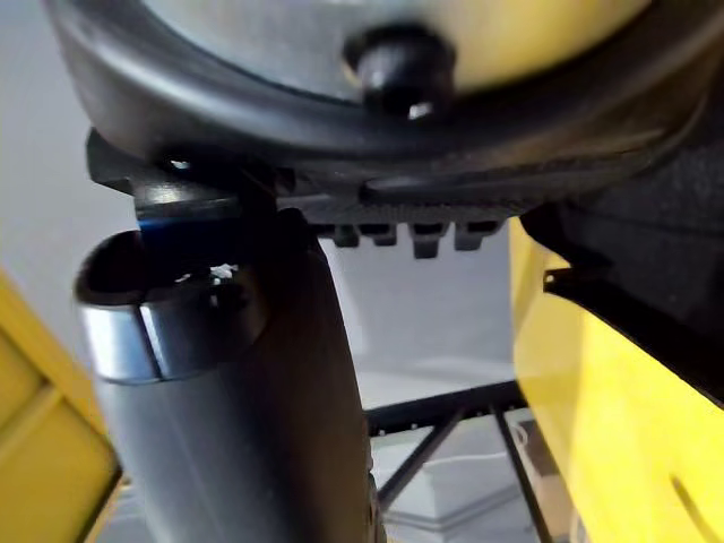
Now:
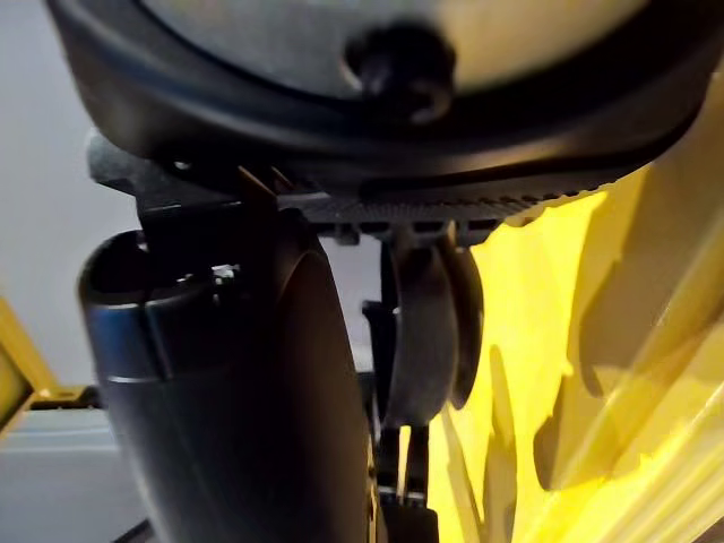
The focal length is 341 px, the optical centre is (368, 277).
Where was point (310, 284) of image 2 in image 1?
on the gripper
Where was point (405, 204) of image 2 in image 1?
on the gripper
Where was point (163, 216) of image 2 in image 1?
on the gripper
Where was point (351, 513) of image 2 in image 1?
on the gripper
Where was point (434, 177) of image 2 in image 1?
on the gripper
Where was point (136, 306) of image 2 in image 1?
on the gripper
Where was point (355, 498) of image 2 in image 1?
on the gripper
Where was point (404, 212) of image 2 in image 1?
on the gripper
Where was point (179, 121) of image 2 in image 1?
on the gripper
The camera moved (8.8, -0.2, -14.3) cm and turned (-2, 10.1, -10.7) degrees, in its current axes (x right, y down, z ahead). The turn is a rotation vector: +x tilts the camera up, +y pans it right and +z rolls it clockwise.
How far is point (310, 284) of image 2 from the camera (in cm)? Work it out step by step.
In image 1: it moves with the camera, so can't triangulate
Estimated depth ≈ 6.8 cm
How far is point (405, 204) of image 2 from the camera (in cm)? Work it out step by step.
In image 1: it moves with the camera, so can't triangulate
Estimated depth ≈ 7.0 cm
